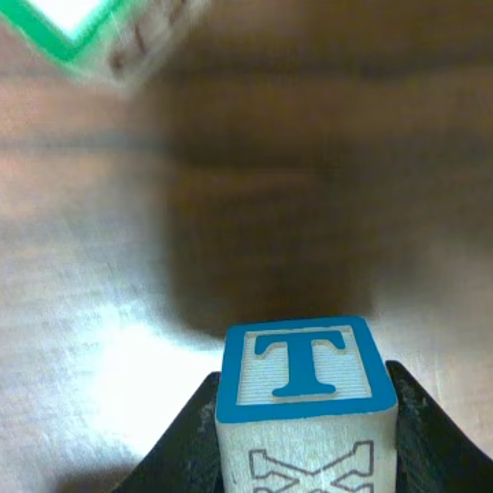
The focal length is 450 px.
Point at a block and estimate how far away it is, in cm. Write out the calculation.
Position in the image: (306, 396)
Edge pixels: (217, 404), (396, 404)
Size in pixels = 396 − 217 = 179 px
Real size ≈ 2.9 cm
Distance = focal length × real size / size in pixels = 450 × 2.9 / 179 = 7.3 cm
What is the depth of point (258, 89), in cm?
9.9
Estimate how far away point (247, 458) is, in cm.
6.9
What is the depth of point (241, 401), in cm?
7.1
